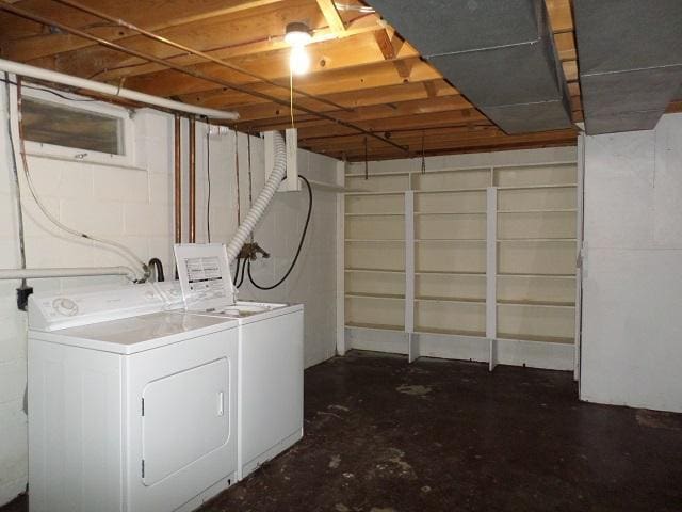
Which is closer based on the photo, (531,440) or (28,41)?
(28,41)

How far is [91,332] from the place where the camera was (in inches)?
88.0

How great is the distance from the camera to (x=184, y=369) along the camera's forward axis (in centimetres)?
228

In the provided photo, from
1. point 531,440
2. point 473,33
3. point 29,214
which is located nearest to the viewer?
point 473,33

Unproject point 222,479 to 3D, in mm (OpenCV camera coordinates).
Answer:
(-592, 1113, 2541)

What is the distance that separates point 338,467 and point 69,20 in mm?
2536

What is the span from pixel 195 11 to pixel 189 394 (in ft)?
5.24

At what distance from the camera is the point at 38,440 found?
229cm

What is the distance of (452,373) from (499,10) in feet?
12.1

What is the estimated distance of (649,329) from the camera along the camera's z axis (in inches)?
145

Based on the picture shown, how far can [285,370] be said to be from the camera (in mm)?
3014

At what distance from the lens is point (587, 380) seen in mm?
3850

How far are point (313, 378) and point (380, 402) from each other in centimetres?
87

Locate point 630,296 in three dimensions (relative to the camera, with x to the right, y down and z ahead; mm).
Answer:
(2111, 292, 3721)

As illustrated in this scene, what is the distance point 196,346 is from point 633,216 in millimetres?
3159

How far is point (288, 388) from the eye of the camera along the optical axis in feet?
10.0

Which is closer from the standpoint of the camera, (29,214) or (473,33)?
(473,33)

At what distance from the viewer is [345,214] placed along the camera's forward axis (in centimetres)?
554

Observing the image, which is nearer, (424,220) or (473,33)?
(473,33)

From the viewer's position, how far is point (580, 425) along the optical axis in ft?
11.3

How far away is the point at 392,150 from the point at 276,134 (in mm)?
1450

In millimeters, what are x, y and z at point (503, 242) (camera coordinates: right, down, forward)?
(1578, -129, 4949)

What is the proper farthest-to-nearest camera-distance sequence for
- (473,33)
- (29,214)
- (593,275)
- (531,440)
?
(593,275) → (531,440) → (29,214) → (473,33)
